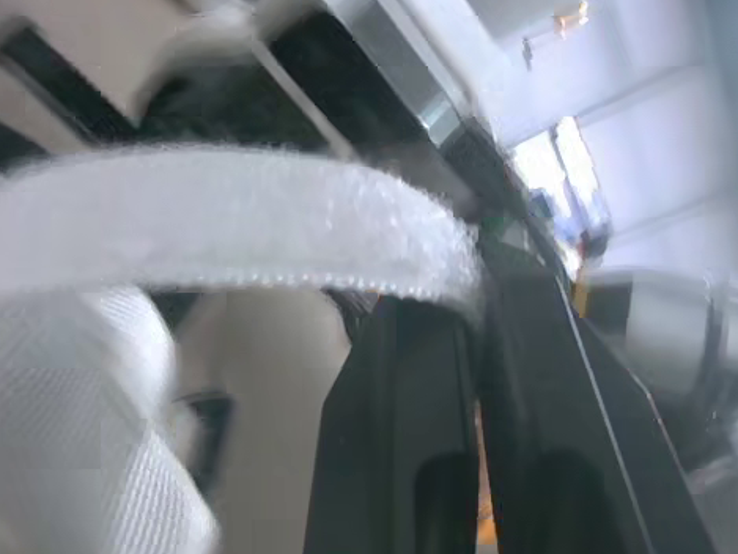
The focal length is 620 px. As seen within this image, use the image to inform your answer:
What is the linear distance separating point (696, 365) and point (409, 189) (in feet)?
0.954

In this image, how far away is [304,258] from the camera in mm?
61

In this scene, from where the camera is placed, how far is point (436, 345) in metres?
0.064

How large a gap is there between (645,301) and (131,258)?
0.310 m

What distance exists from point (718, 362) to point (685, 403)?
1.05 inches

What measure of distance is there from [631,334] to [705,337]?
3.7cm

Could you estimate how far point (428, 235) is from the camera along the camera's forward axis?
0.229 ft

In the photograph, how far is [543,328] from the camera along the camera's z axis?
0.065m

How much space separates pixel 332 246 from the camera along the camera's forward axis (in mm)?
63

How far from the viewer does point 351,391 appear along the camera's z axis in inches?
2.53

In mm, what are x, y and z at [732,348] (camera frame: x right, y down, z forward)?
(184, 36, 304)

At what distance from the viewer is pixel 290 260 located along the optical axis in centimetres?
6.1

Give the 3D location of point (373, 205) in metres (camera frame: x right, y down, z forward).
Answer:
(0.001, -0.008, 0.066)

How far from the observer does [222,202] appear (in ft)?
0.200

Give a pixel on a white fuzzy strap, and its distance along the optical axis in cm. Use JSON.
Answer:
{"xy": [216, 219], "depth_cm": 6.1}
